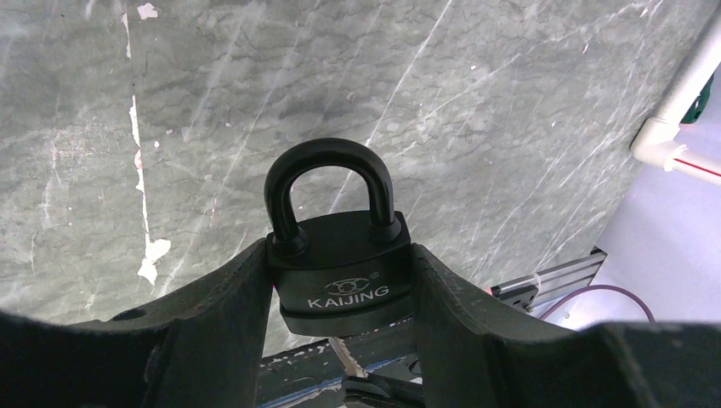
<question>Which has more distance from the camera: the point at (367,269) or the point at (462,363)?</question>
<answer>I'd go with the point at (367,269).</answer>
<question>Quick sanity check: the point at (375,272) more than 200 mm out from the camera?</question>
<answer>no</answer>
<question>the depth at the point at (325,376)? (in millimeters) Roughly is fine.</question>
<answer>371 mm.</answer>
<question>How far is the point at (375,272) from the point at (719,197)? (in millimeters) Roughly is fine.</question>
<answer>About 586 mm.</answer>
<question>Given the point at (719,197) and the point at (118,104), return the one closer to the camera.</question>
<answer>Looks like the point at (118,104).</answer>
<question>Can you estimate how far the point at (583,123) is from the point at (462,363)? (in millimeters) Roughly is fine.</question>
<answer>Just about 382 mm.</answer>
